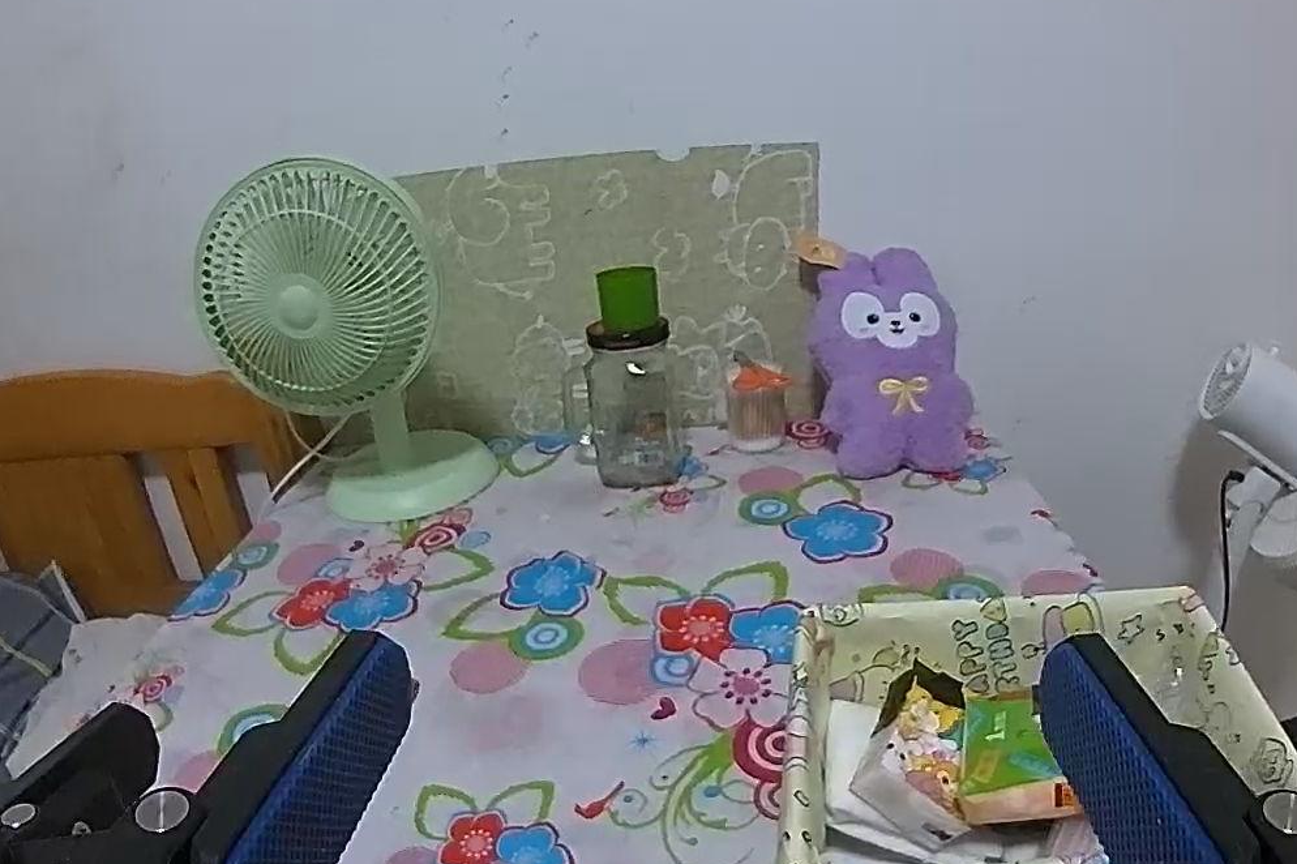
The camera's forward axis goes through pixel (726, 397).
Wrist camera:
Prompt: Roughly where is the purple plush bunny relative to the camera, in inches? Use x right, y down, z forward for the axes and give x, y, z.
Response: 6.1, -0.5, 27.3

Prompt: In the camera's frame, with x right, y down, z forward, what is the (x, y, z) position of the green lid in inches?
Response: -3.0, -3.6, 26.6

